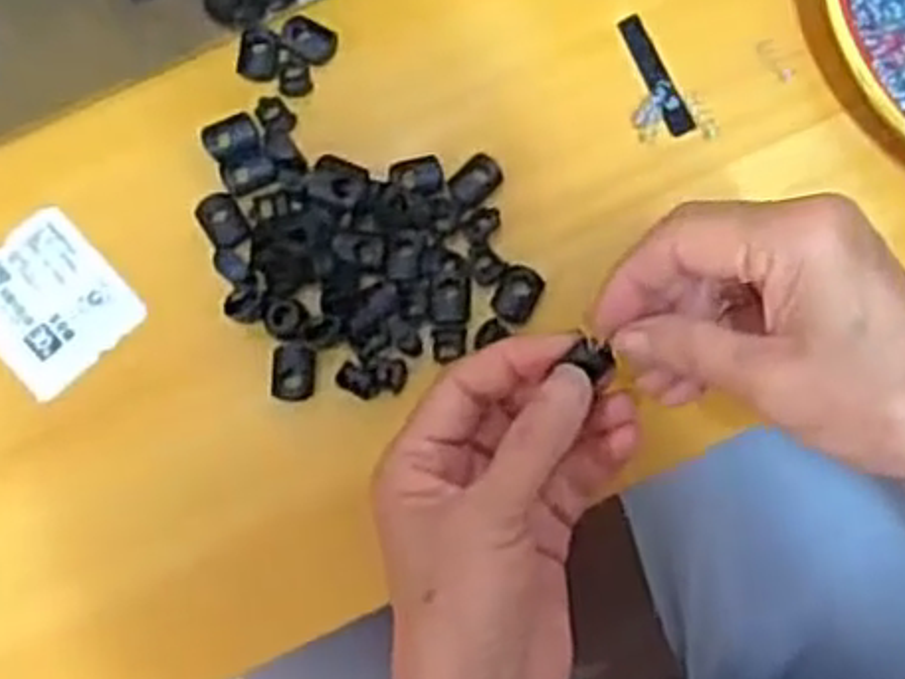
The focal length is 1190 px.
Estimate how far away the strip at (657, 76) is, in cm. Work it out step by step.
Opposite edges: (619, 20), (678, 139)
True size: about 5.2 cm
Size in pixels = sqrt((678 - 619)^2 + (139 - 20)^2) = 133 px
Distance = focal length * true size / size in pixels = 1190 * 5.2 / 133 = 46.5 cm
